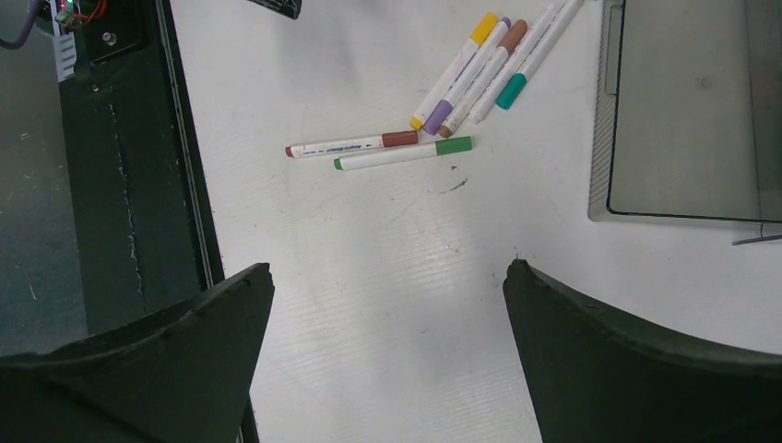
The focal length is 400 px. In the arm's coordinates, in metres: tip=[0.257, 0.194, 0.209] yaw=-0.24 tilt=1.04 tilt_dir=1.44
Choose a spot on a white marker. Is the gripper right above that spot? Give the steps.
White marker: at (525, 48)
Going straight down, the gripper lands at: (431, 279)
Error right in the image ≈ 0.085 m
Error up in the image ≈ 0.197 m
Image right, in the arm's axes = (cos(yaw), sin(yaw)) = (cos(-0.24), sin(-0.24)) = (0.971, -0.238)
Image up, in the arm's axes = (-sin(yaw), cos(yaw)) = (0.238, 0.971)
Move = error right * image right + error up * image up = 0.085 * (0.971, -0.238) + 0.197 * (0.238, 0.971) = (0.129, 0.171) m
Goal = tip + move = (0.257, 0.194) + (0.129, 0.171) = (0.386, 0.365) m
Distance to move = sqrt(0.129^2 + 0.171^2) = 0.214 m
Lined up (within 0.02 m)? 0.214 >= 0.02, so no
